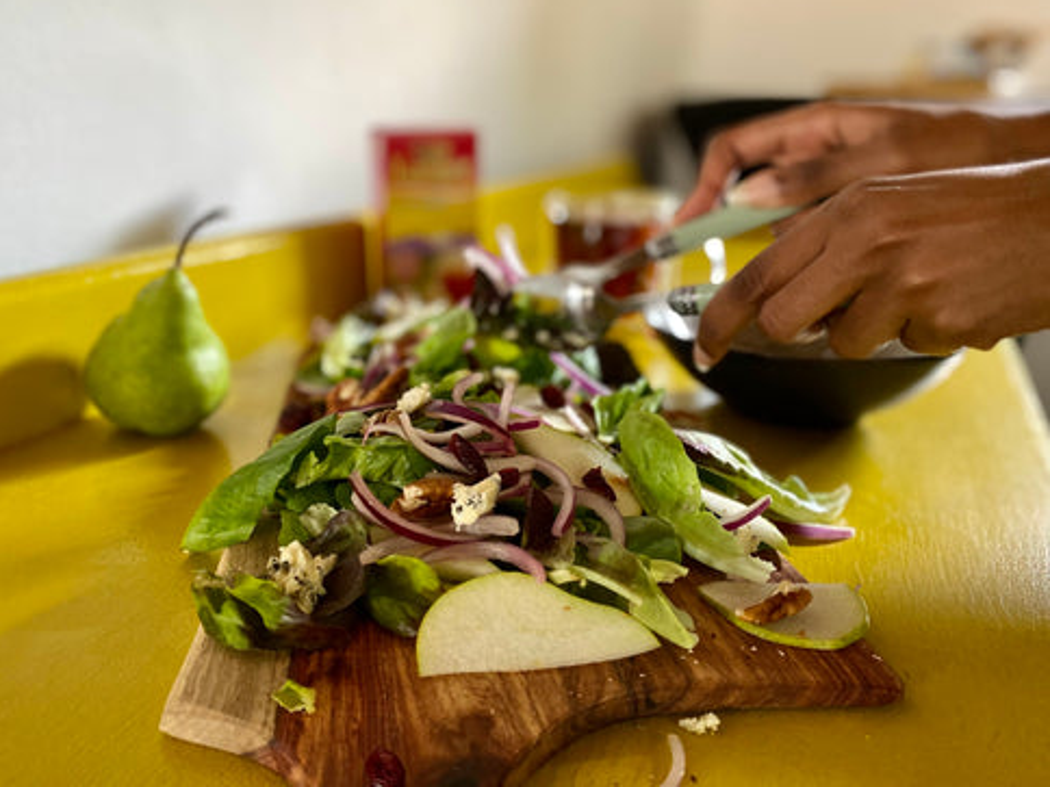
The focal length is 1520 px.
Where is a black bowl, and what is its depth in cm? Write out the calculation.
Position in the image: (803, 376)
Edges: (673, 354), (944, 376)
Size in the image = √((944 − 673)² + (376 − 354)²) = 272 px
Physical size ≈ 13.5 cm
Distance = focal length × physical size ÷ size in the image = 1520 × 13.5 ÷ 272 = 75.4 cm
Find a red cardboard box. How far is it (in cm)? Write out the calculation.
Position in the image: (426, 211)
Edges: (426, 131), (426, 298)
Size in the image = 298 − 131 = 167 px
Physical size ≈ 11.3 cm
Distance = focal length × physical size ÷ size in the image = 1520 × 11.3 ÷ 167 = 102.9 cm
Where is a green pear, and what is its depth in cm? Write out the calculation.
Position in the image: (161, 358)
Edges: (139, 430), (205, 215)
Size in the image = √((205 − 139)² + (430 − 215)²) = 225 px
Physical size ≈ 11.0 cm
Distance = focal length × physical size ÷ size in the image = 1520 × 11.0 ÷ 225 = 74.3 cm
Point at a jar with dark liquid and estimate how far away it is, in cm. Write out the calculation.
Position in the image: (610, 230)
Edges: (547, 213), (658, 235)
Size in the image = √((658 − 547)² + (235 − 213)²) = 113 px
Physical size ≈ 8.2 cm
Distance = focal length × physical size ÷ size in the image = 1520 × 8.2 ÷ 113 = 110.3 cm
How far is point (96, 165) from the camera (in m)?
0.825
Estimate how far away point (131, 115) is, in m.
0.851
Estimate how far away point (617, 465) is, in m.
0.643
